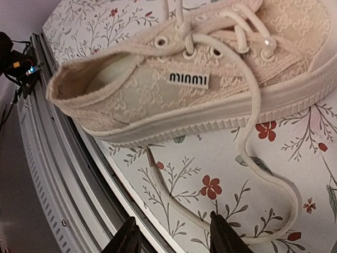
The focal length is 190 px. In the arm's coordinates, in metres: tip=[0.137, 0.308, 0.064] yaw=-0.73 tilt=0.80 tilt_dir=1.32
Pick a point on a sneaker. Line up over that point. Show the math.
Sneaker: at (216, 78)
Going straight down, the gripper lands at: (204, 207)
Gap right in the picture ≈ 0.026 m
Gap up in the picture ≈ 0.081 m
Picture right, in the arm's axes = (cos(yaw), sin(yaw)) = (cos(-0.73), sin(-0.73)) = (0.745, -0.667)
Picture up, in the arm's axes = (-sin(yaw), cos(yaw)) = (0.667, 0.745)
Move = gap right × picture right + gap up × picture up = 0.026 × (0.745, -0.667) + 0.081 × (0.667, 0.745) = (0.073, 0.043) m
Target = tip + move = (0.137, 0.308) + (0.073, 0.043) = (0.210, 0.351) m
Length of the move = √(0.073² + 0.043²) = 0.085 m
Lined up before moving (within 0.02 m)? 0.085 ≥ 0.02, so no
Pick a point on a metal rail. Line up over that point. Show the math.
Metal rail: at (54, 178)
Going straight down, the gripper lands at: (204, 207)
Gap right in the picture ≈ -0.216 m
Gap up in the picture ≈ 0.017 m
Picture right, in the arm's axes = (cos(yaw), sin(yaw)) = (cos(-0.73), sin(-0.73)) = (0.745, -0.667)
Picture up, in the arm's axes = (-sin(yaw), cos(yaw)) = (0.667, 0.745)
Move = gap right × picture right + gap up × picture up = -0.216 × (0.745, -0.667) + 0.017 × (0.667, 0.745) = (-0.150, 0.157) m
Target = tip + move = (0.137, 0.308) + (-0.150, 0.157) = (-0.013, 0.465) m
Length of the move = √((-0.150)² + 0.157²) = 0.217 m
Lined up before moving (within 0.02 m)? 0.217 ≥ 0.02, so no
